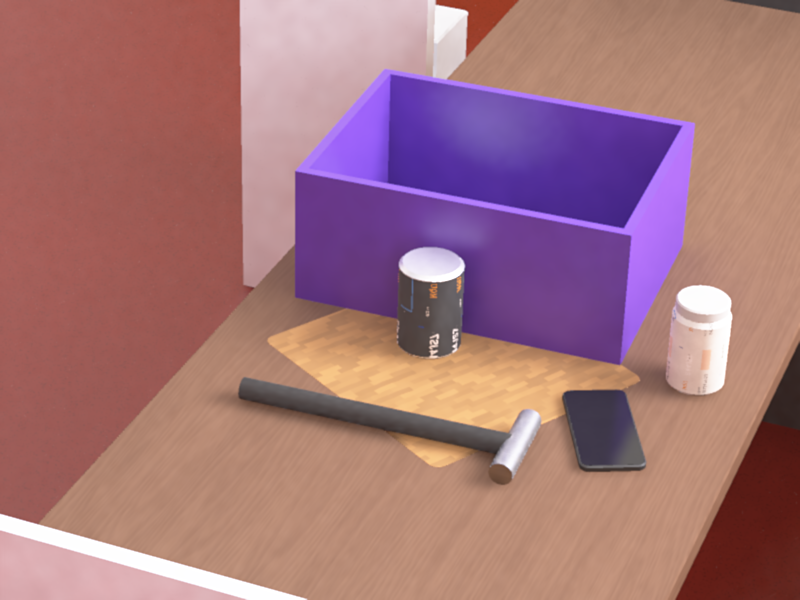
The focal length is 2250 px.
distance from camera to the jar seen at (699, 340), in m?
about 2.47 metres
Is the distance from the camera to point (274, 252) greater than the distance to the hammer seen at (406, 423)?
yes
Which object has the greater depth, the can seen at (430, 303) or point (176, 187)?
point (176, 187)
